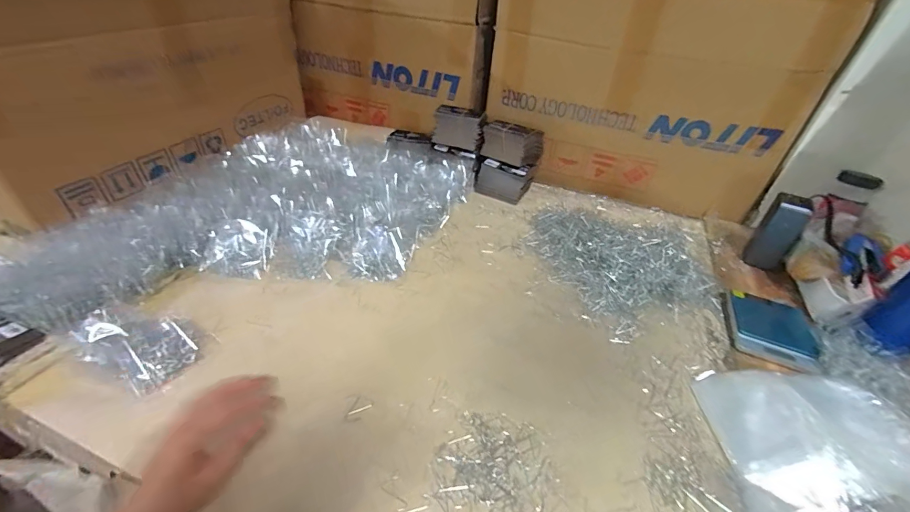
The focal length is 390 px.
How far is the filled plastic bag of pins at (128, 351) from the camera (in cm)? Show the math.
Edges: (68, 338), (205, 338)
Physical span ≈ 17.2 cm
Span in the image = 205 - 68 = 137 px
Distance = focal length * physical span / span in the image = 390 * 17.2 / 137 = 49.0 cm
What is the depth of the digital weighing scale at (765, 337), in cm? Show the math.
Edges: (725, 315), (819, 347)
Physical span ≈ 14.9 cm
Span in the image = sqrt((819 - 725)^2 + (347 - 315)^2) = 99 px
Distance = focal length * physical span / span in the image = 390 * 14.9 / 99 = 58.7 cm
